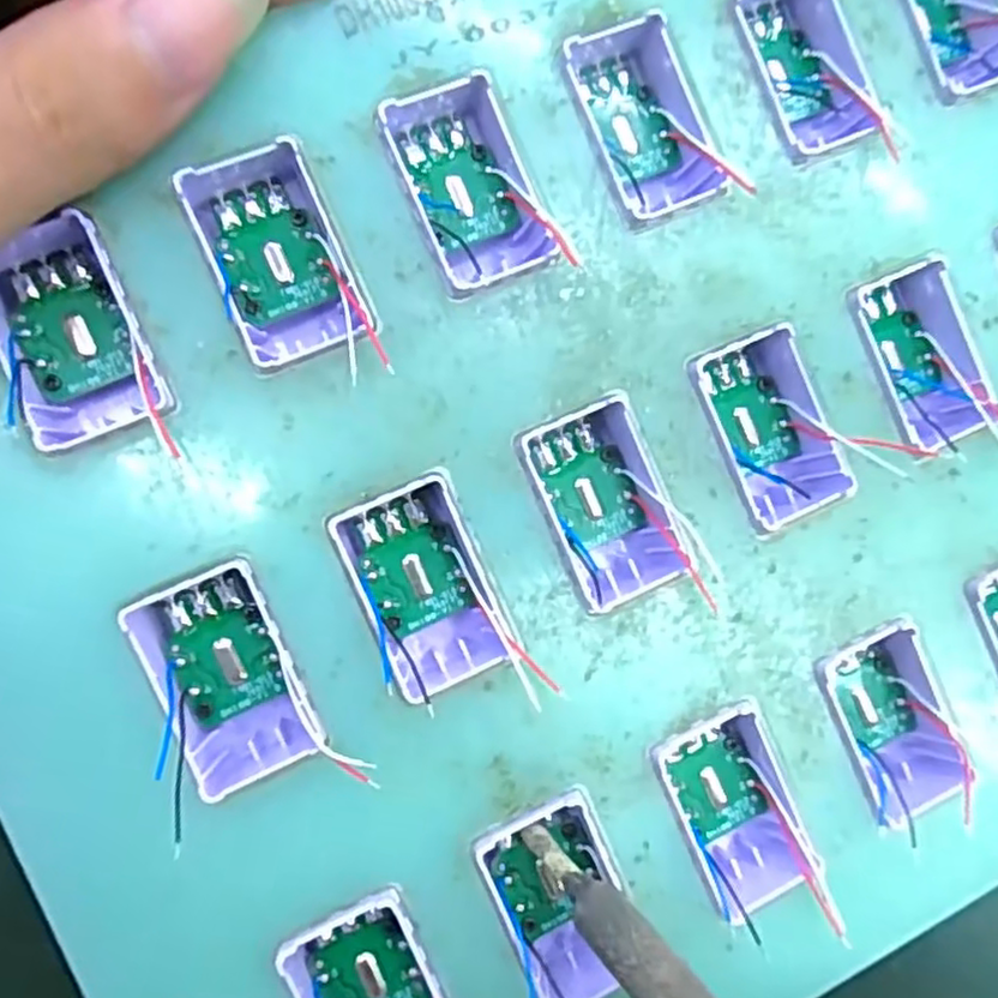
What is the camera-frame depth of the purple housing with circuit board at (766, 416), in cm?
13.7
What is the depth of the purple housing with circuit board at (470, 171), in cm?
12.9
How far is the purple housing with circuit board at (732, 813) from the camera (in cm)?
13.3
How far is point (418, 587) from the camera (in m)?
0.119
